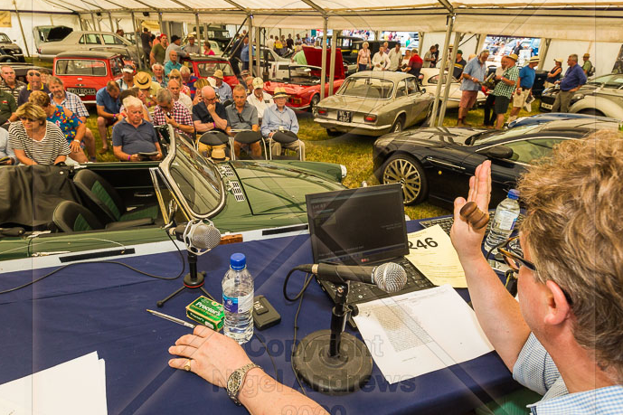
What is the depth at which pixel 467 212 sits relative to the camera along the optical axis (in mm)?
1421

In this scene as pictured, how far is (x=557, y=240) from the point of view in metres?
0.73

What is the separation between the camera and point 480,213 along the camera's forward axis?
1395mm

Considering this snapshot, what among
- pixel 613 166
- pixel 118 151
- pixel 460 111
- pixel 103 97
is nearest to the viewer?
pixel 613 166

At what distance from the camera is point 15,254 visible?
5.62 ft

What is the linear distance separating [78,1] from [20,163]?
10.4 feet

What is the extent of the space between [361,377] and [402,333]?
31cm

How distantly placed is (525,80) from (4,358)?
30.4 feet

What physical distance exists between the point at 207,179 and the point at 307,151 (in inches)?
168

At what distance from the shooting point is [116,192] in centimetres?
309

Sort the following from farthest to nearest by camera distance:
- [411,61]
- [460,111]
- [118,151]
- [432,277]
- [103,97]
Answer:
[411,61] → [460,111] → [103,97] → [118,151] → [432,277]

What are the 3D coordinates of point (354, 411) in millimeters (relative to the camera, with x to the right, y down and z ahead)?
(138, 650, 1070)

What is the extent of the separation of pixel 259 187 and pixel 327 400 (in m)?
1.90

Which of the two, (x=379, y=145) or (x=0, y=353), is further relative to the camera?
(x=379, y=145)

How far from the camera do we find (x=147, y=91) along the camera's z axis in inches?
262

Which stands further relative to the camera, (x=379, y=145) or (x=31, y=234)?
(x=379, y=145)

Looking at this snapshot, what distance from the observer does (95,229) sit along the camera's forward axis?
2.43 m

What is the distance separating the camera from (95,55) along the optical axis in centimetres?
828

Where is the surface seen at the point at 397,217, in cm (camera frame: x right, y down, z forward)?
(46, 6, 185)

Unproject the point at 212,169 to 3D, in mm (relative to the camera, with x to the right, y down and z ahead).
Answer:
(-757, -282, 2693)

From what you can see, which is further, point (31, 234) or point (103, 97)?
point (103, 97)

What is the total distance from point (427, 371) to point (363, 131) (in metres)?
5.86

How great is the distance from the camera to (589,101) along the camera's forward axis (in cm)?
812
